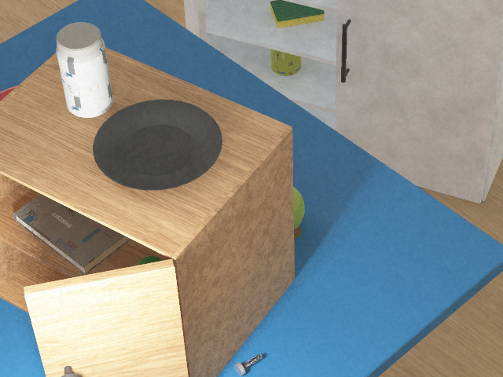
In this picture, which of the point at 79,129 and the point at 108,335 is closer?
the point at 108,335

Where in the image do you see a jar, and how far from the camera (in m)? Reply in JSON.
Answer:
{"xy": [84, 70], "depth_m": 1.598}

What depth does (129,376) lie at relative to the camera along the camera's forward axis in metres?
1.619

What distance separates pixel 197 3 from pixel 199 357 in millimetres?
979

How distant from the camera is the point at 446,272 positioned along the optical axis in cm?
186.7

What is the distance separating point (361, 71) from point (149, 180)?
1.329m

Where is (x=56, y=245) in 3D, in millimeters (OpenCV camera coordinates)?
(-267, 78, 1696)

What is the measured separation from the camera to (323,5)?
2.751 meters

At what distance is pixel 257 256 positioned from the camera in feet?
5.596

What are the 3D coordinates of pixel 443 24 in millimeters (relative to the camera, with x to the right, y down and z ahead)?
(406, -347, 2627)

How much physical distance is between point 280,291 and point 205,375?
194mm

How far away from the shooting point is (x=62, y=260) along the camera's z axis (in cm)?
169.8

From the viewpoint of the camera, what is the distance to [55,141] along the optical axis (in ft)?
5.371

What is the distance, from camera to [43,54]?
2.247 meters

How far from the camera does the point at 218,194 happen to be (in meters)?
1.561

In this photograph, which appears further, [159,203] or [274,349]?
[274,349]

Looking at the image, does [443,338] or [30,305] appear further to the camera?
[443,338]

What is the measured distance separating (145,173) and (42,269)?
15.05 inches
